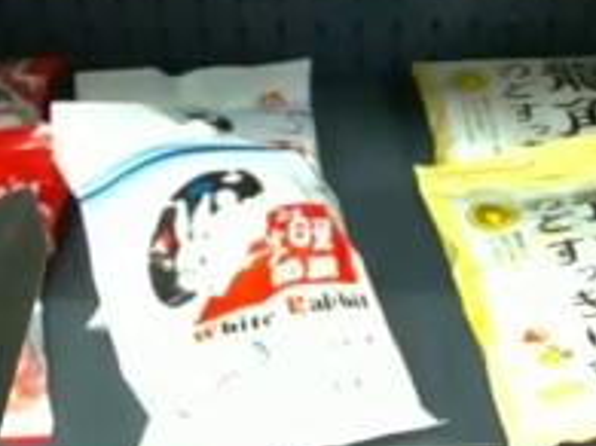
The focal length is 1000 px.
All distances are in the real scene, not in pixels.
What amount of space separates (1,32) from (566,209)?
11.99 inches

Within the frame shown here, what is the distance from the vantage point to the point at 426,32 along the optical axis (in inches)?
21.19

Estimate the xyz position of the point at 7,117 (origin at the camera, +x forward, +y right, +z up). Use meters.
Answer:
(0.501, -0.138, 0.050)

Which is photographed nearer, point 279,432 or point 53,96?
point 279,432

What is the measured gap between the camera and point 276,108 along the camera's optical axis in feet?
1.701

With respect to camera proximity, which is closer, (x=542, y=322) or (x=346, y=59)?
(x=542, y=322)

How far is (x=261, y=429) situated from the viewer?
36.4 centimetres

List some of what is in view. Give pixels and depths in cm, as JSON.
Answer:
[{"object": "snack bags", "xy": [239, 261], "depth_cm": 40.2}]

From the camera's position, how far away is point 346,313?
391mm

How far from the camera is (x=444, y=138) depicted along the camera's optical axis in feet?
1.621

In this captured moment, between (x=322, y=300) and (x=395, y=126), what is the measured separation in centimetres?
15.6

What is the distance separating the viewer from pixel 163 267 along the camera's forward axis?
40.8cm

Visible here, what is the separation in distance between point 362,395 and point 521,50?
0.250 metres

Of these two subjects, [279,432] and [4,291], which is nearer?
[4,291]

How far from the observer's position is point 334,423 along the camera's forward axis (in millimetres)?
369

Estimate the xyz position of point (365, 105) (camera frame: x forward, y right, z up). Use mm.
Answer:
(532, 37, 60)

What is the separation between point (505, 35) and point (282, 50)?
119mm

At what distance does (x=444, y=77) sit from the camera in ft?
1.723
